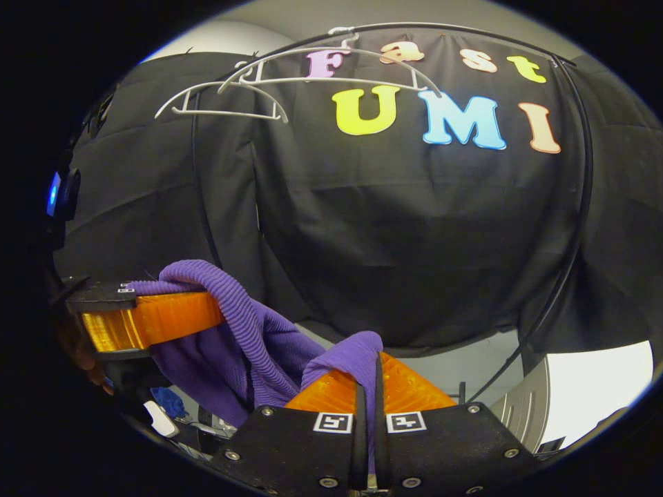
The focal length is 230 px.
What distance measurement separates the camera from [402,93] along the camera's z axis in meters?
0.688

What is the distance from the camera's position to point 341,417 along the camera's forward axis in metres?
0.064

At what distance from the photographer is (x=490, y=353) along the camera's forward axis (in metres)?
0.852

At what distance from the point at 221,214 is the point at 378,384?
1047mm

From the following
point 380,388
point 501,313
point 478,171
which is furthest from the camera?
point 501,313

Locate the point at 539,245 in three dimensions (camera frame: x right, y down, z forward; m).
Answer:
(0.885, -0.024, 0.644)

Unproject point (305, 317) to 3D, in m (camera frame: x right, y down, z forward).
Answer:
(-0.162, 0.454, 1.232)

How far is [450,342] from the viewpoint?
0.976 meters

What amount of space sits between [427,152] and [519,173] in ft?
1.269

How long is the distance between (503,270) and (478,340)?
21.07 inches

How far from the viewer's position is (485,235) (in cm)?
70.3

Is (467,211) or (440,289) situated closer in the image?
(467,211)

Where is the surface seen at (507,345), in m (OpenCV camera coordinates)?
(0.964, 0.634, 0.840)

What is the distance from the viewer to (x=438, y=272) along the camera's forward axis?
2.684ft

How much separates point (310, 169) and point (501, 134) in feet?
2.711

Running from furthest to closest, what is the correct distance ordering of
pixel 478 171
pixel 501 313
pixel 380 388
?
pixel 501 313, pixel 478 171, pixel 380 388

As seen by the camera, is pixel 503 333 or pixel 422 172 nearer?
pixel 422 172

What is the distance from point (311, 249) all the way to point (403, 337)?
702 mm

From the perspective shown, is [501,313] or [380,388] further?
[501,313]

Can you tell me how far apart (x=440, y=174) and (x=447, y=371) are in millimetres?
1093

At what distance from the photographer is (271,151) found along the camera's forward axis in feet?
3.193

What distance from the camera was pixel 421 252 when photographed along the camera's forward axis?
0.810 m

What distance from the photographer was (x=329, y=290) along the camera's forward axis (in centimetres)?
104.3
